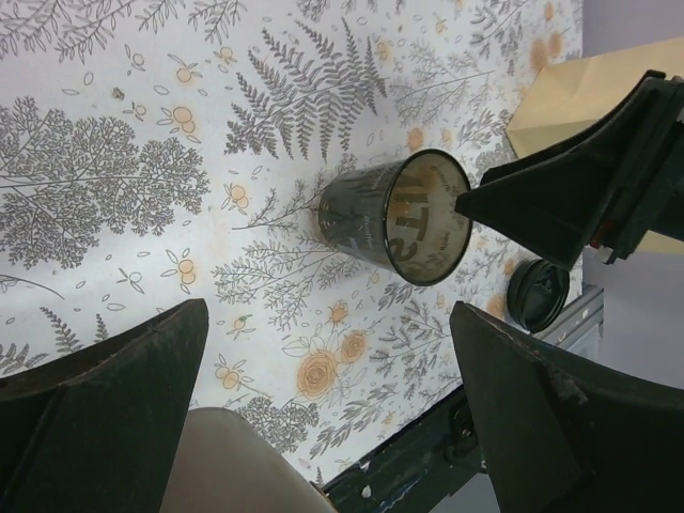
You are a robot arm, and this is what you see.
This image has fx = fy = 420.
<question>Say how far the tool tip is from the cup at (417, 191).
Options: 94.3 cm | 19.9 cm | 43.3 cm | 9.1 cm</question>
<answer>19.9 cm</answer>
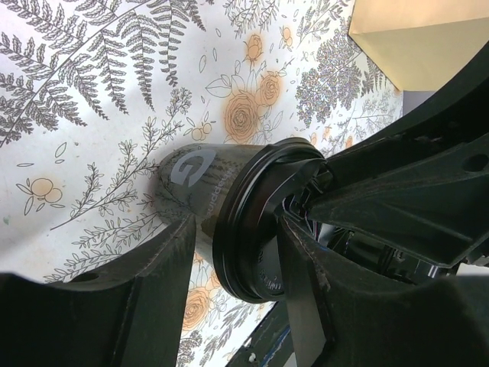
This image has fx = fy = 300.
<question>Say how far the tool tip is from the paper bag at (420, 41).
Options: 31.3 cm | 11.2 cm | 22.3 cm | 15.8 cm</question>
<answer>31.3 cm</answer>
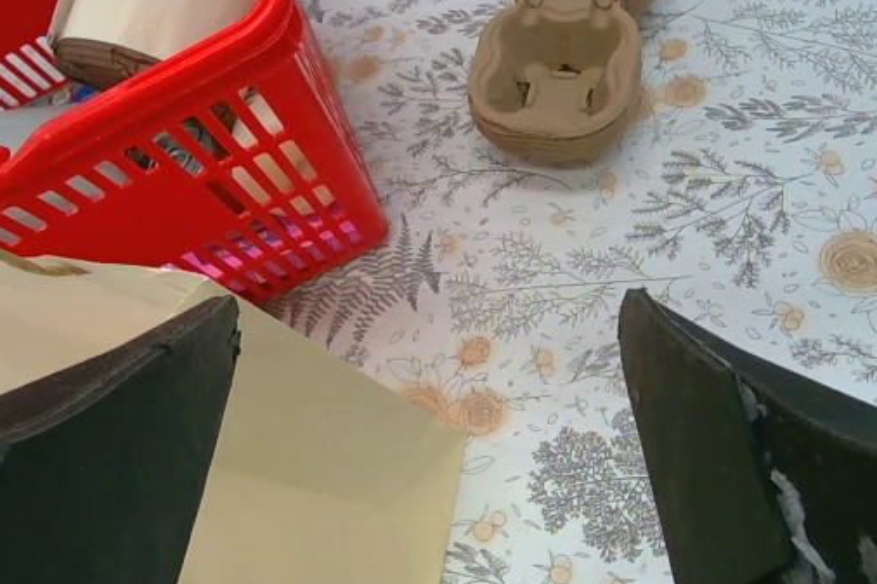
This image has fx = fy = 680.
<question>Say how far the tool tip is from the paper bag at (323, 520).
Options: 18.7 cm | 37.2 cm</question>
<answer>18.7 cm</answer>
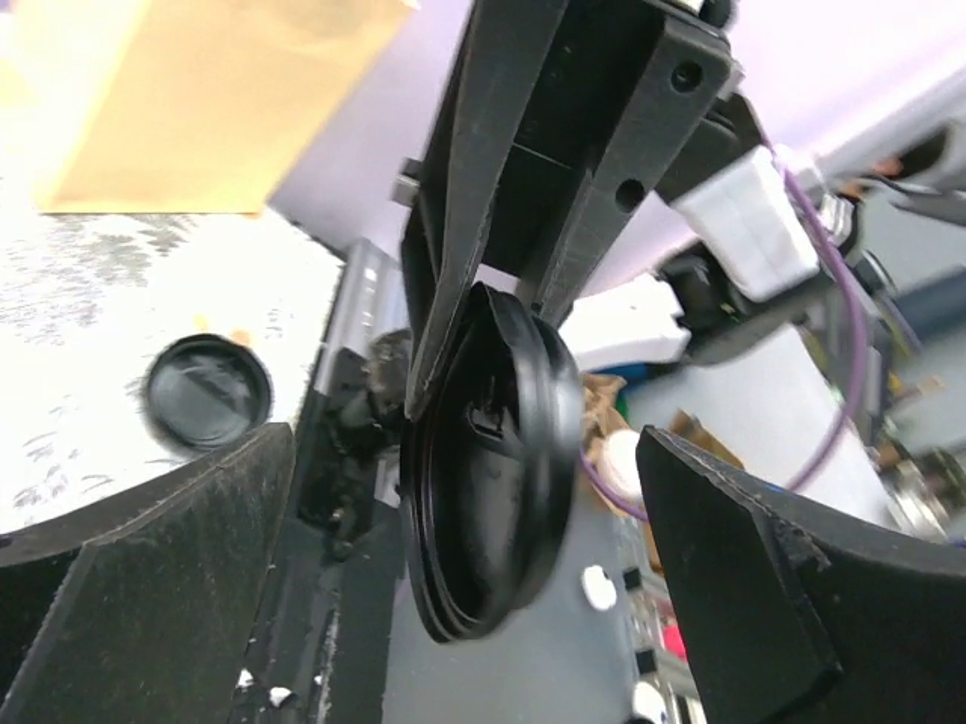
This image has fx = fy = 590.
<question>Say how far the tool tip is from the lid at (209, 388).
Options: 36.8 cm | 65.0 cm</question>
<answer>36.8 cm</answer>
